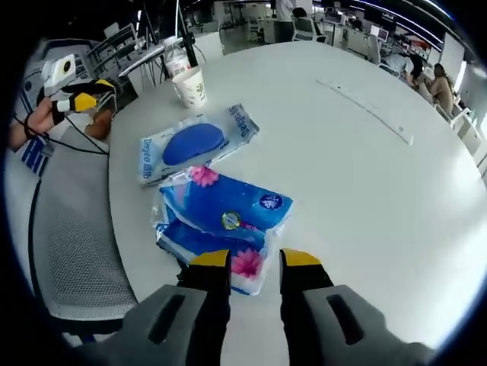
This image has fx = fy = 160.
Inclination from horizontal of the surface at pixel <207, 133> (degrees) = 3°
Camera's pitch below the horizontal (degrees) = 60°
